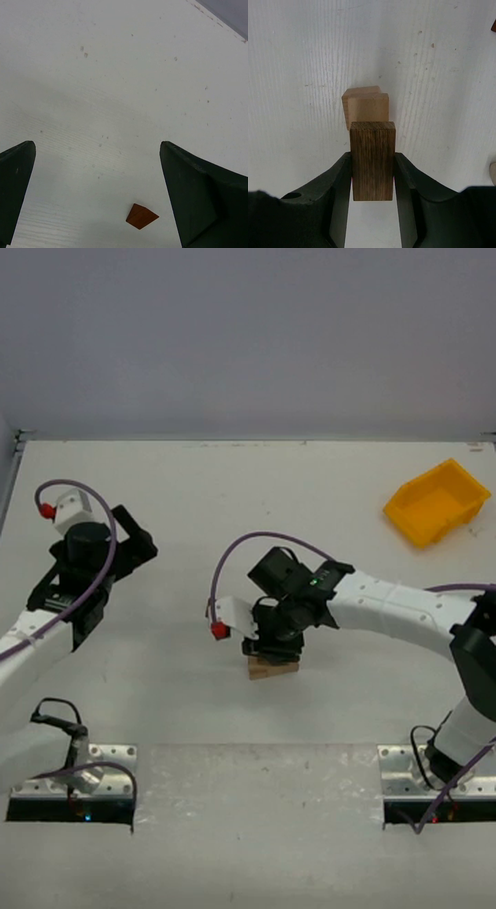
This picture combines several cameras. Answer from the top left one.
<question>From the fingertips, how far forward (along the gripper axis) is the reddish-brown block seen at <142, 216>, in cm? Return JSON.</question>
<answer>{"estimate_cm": 1.8}</answer>
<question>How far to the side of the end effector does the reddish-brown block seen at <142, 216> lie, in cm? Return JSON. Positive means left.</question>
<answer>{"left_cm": -6.0}</answer>
